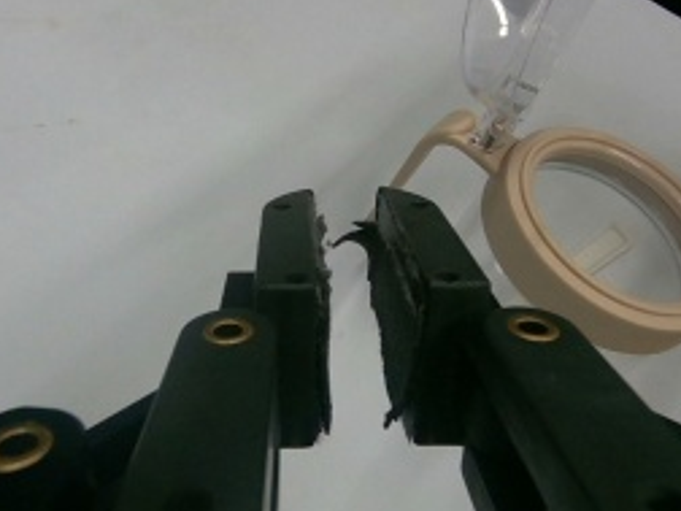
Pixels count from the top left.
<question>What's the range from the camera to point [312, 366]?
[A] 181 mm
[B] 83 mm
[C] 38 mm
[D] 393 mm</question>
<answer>[B] 83 mm</answer>
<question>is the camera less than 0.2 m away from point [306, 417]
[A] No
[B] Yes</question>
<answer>[B] Yes</answer>
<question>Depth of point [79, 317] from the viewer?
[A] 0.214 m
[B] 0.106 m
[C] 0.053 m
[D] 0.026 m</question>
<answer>[A] 0.214 m</answer>
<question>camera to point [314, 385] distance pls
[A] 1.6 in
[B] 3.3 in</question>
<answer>[B] 3.3 in</answer>
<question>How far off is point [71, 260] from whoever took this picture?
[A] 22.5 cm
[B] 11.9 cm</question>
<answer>[A] 22.5 cm</answer>
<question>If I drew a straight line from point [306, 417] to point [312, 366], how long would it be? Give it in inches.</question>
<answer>0.3 in</answer>
